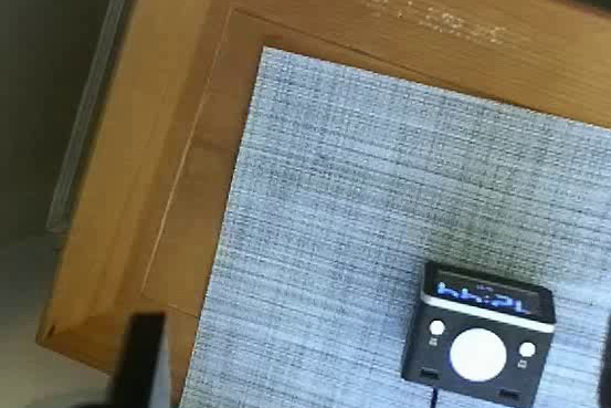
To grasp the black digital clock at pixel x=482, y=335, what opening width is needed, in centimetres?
9.5
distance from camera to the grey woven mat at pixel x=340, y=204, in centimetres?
65.9
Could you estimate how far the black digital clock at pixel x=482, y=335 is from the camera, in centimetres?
58.3
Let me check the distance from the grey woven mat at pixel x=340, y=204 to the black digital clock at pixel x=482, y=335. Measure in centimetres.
15.4
